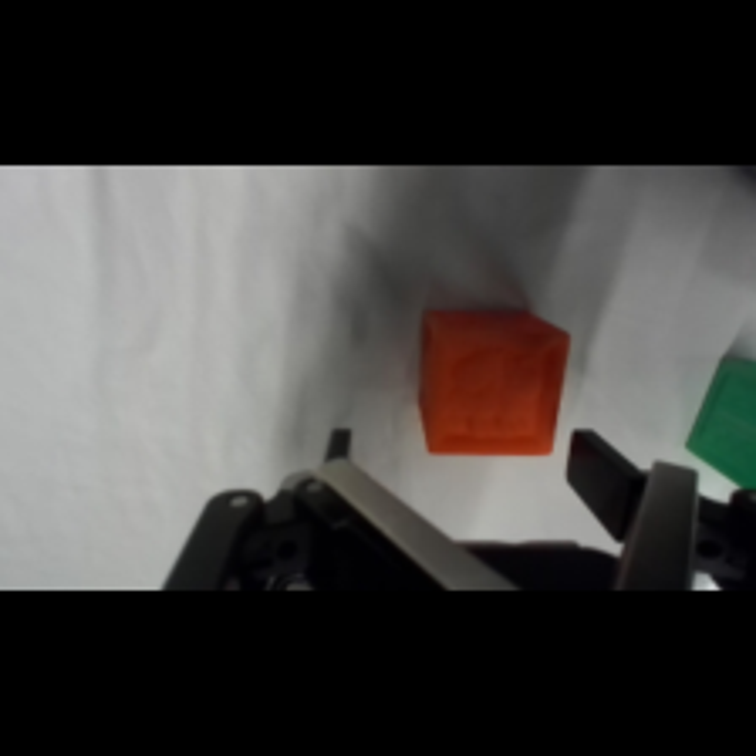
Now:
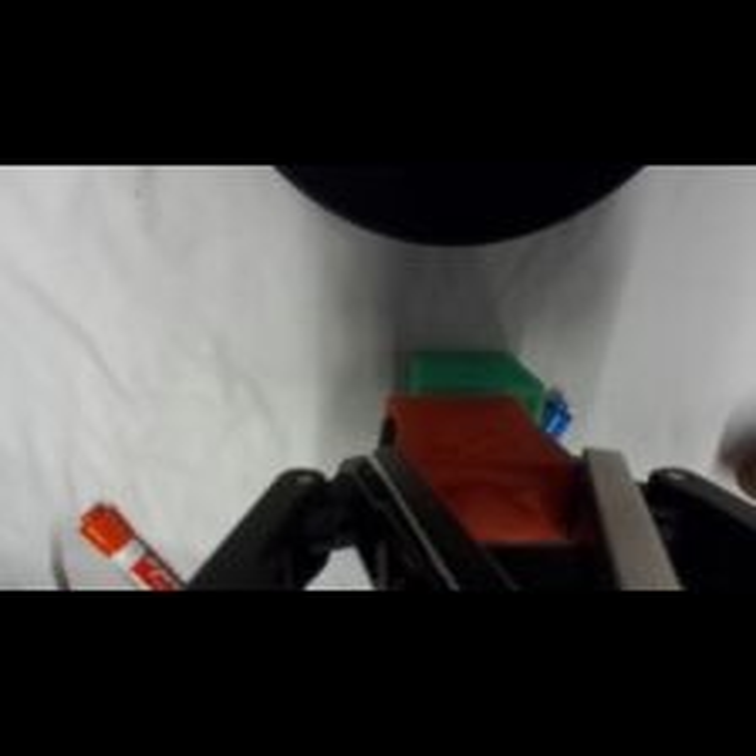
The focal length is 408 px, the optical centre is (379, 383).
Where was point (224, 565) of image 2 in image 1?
on the gripper
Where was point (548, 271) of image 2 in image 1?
out of view
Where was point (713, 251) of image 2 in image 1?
out of view
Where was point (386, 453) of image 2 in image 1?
on the gripper
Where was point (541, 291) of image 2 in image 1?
out of view
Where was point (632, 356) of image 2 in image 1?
out of view
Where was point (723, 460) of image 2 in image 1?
out of view
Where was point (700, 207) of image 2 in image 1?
out of view
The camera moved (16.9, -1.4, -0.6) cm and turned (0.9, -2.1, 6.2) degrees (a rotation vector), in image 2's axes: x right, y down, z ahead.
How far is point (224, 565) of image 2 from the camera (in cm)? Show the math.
Match in image 1: it moves with the camera, so can't triangulate
Depth ≈ 7.9 cm
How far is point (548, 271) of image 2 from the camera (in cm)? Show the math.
Match in image 1: out of view, so can't triangulate
Depth ≈ 20.1 cm
